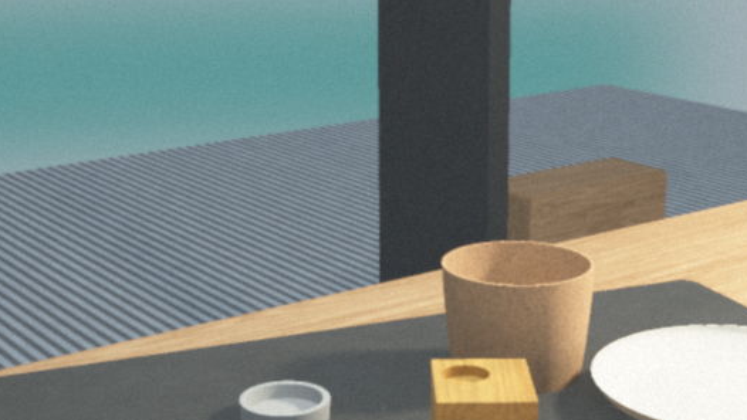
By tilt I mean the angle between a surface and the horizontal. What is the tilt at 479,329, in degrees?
about 84 deg
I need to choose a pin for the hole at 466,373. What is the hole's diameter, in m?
about 0.028 meters
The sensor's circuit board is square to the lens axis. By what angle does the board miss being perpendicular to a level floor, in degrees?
about 15 deg
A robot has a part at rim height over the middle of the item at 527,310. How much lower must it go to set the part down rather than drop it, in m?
about 0.072 meters
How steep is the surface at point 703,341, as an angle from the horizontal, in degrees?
about 37 deg
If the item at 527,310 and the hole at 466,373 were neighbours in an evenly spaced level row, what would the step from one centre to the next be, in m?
about 0.172 meters
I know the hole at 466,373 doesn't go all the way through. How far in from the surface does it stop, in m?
about 0.007 meters
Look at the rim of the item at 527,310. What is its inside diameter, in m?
about 0.099 meters
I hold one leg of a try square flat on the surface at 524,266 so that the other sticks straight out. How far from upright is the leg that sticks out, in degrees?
about 86 deg
